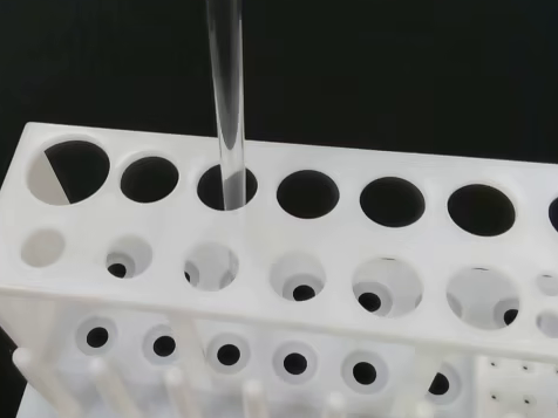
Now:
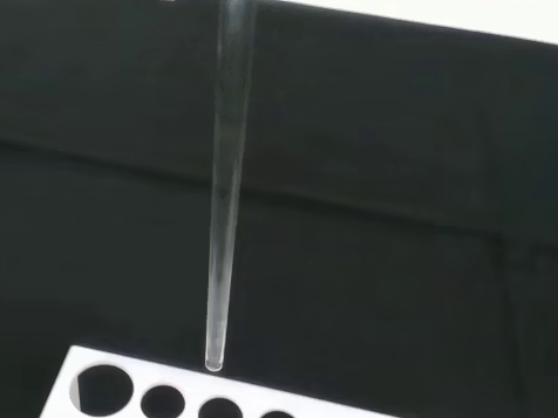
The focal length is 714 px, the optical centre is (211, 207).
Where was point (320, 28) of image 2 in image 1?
out of view
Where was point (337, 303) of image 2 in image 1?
[394, 46]
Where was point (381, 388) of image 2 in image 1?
[457, 140]
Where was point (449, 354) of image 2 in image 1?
[548, 87]
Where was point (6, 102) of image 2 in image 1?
out of view
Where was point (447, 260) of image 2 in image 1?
out of view
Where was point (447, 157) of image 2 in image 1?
out of view
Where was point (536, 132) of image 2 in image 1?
out of view
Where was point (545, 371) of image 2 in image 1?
out of view
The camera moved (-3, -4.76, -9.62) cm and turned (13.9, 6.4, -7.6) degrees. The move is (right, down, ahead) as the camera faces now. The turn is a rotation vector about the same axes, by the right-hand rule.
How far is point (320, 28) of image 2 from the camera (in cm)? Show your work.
Same point in image 1: out of view, so can't triangulate
Depth ~ 79.0 cm
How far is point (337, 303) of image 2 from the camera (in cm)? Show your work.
Same point in image 1: (394, 46)
Lens distortion: small
Corrected for the turn = (394, 46) rotated by (-13.9, -6.4, 7.6) degrees = (316, 242)
Shift in y = 242 - 303 = -61 px
Pixels from centre = 242 - 207 = 35 px
Depth = (focal length * move down - pixels from centre * move ahead) / shift = (714 * (-4.76) - 35 * (-9.62)) / (-61) = (-3398.64 - (-336.7)) / (-61) = -3061.94 / (-61) = 50.2 cm
